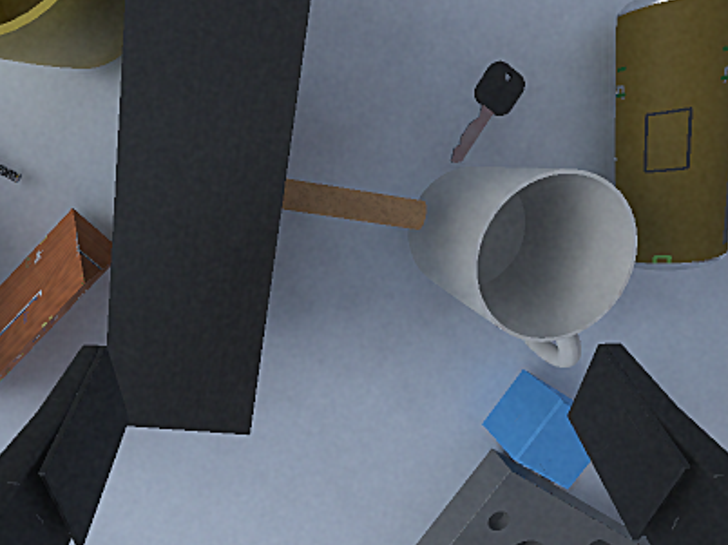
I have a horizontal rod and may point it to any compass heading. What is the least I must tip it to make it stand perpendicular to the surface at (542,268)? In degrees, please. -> approx. 0 degrees
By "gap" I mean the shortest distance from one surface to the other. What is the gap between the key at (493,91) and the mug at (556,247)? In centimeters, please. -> approx. 0.3 cm
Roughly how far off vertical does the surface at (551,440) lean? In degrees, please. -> approx. 90 degrees
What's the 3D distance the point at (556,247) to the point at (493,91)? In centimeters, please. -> approx. 9.0 cm
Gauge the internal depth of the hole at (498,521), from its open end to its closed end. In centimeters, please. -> approx. 0.8 cm
